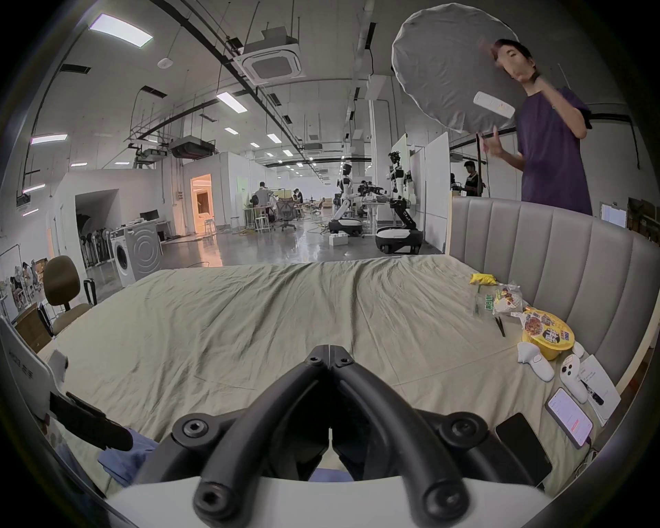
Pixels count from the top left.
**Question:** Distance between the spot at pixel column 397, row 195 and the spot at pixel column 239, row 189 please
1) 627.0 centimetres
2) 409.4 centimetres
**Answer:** 1) 627.0 centimetres

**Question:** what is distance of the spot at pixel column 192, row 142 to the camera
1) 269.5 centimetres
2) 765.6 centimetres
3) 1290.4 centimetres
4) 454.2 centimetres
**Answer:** 4) 454.2 centimetres

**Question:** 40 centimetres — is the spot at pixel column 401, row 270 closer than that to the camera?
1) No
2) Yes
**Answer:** 1) No

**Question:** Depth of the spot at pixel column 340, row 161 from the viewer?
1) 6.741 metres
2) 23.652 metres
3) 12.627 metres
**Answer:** 1) 6.741 metres

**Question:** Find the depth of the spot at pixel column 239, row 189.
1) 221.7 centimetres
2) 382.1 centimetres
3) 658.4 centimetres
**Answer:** 3) 658.4 centimetres

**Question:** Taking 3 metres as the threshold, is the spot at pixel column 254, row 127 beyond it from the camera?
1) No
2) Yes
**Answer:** 2) Yes

